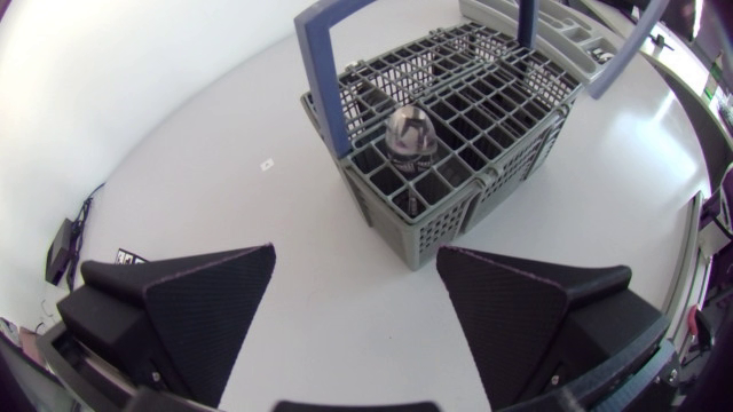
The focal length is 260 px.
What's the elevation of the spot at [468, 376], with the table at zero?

Its height is 0.000 metres.

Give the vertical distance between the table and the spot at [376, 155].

Its height is 0.115 metres.

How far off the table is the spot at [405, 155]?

Its height is 0.122 metres.

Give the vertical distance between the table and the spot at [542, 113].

Its height is 0.113 metres.

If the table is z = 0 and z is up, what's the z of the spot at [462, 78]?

It's 0.117 metres up.

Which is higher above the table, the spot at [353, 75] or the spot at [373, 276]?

The spot at [353, 75] is higher.

